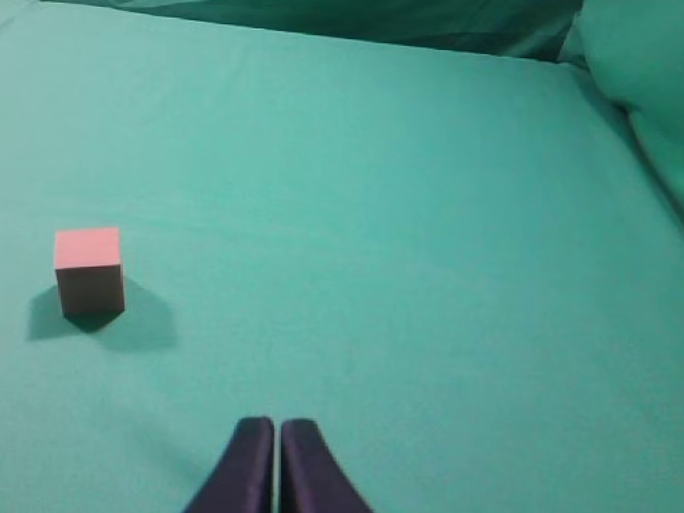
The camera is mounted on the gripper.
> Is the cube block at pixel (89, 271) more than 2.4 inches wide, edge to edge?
no
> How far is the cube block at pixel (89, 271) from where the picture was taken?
11.9 inches
